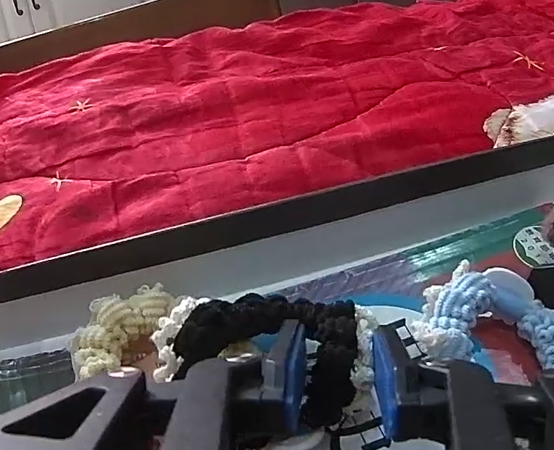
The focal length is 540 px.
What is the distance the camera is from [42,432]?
0.252ft

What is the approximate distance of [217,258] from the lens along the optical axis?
8.37 inches

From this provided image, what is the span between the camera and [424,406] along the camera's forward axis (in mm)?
90

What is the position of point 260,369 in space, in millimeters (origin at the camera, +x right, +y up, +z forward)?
(-4, -29, 108)

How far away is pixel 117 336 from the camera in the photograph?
184mm

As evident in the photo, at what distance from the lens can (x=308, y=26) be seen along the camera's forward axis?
18.13 inches

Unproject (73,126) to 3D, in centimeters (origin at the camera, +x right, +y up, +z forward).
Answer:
(-14.4, 6.7, 35.7)

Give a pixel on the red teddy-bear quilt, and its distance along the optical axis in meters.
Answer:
(239, 107), 0.356 meters

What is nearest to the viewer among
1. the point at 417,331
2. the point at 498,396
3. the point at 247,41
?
the point at 498,396

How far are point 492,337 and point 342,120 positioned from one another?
0.184 meters

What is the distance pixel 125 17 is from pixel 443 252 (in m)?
0.522

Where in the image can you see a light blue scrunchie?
(551, 324)

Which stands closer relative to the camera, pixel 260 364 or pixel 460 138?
pixel 260 364

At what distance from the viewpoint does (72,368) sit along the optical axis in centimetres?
19.5

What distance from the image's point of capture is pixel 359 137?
304 millimetres

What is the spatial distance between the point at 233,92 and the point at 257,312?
0.768 feet

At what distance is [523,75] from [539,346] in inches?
10.16

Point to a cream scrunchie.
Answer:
(123, 324)

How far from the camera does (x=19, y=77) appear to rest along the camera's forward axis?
0.437 metres

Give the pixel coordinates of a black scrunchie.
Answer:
(275,317)

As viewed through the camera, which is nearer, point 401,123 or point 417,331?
point 417,331

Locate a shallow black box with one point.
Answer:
[275,219]
